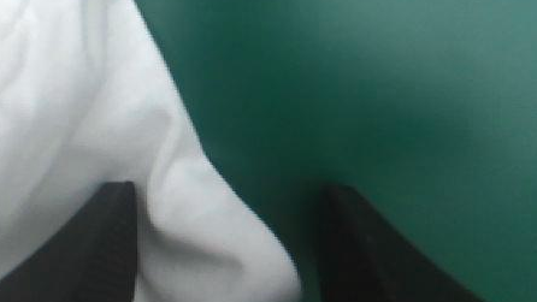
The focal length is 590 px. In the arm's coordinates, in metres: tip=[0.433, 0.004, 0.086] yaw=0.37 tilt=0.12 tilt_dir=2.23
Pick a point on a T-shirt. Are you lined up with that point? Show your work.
T-shirt: pixel (223, 255)
Going straight down, the gripper lands at: (227, 226)
Gap right in the picture ≈ -0.001 m
Gap up in the picture ≈ -0.006 m
Picture right, in the arm's axes = (cos(yaw), sin(yaw)) = (cos(0.37), sin(0.37)) = (0.932, 0.362)
Picture up, in the arm's axes = (-sin(yaw), cos(yaw)) = (-0.362, 0.932)
Move = gap right · picture right + gap up · picture up = -0.001 · (0.932, 0.362) + (-0.006) · (-0.362, 0.932) = (0.001, -0.006) m
New position = tip + move = (0.433, 0.004) + (0.001, -0.006) = (0.434, -0.002) m
Distance to move = √(0.001² + (-0.006)²) = 0.006 m
Lined up (within 0.02 m)? 0.006 < 0.02, so yes
